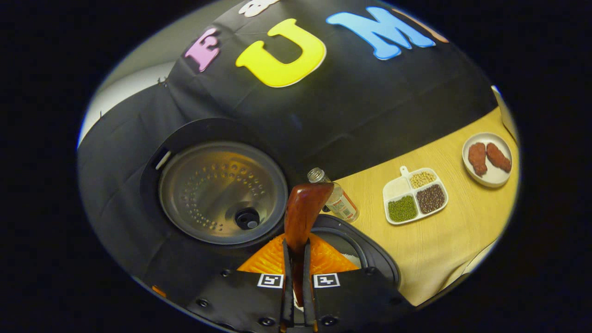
Looking at the spot at pixel <275, 274> and the spot at pixel <292, 142>, the one further back is the spot at pixel <292, 142>.
Out of the spot at pixel <304, 125> and the spot at pixel <188, 199>, closest to the camera is the spot at pixel <188, 199>.
Given the spot at pixel <361, 142> and the spot at pixel <205, 243>, the farther one from the lens is the spot at pixel <361, 142>.
The spot at pixel <302, 125> has a depth from the camera of 53.9 cm.
